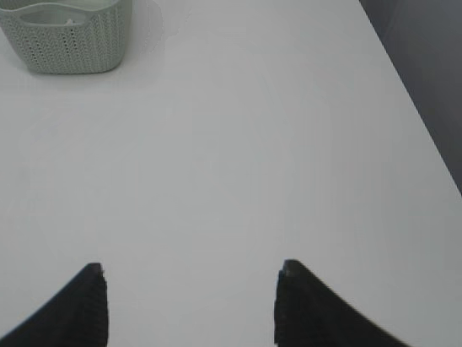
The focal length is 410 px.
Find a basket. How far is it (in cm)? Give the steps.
Location: (60, 35)
Edge pixels: (7, 36), (127, 36)
Span in the image = 127 − 7 = 120 px
Actual span ≈ 13.6 cm
Distance = focal length × actual span ÷ span in the image = 410 × 13.6 ÷ 120 = 46.5 cm
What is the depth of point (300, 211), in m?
0.40
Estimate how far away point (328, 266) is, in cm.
36.9
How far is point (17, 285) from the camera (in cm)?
35.2
